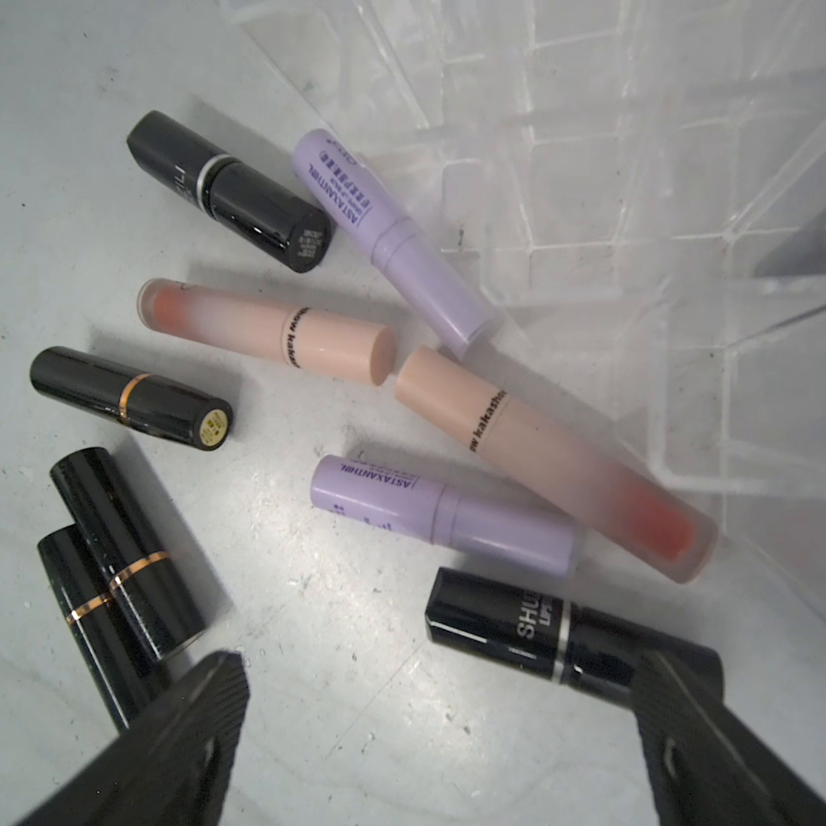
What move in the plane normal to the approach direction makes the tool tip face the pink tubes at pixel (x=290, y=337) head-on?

left 4.7 cm, up 4.3 cm

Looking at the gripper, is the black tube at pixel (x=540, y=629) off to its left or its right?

right

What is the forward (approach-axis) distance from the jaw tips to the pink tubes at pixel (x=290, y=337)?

approx. 7.7 cm

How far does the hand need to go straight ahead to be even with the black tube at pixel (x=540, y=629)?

approx. 2.6 cm

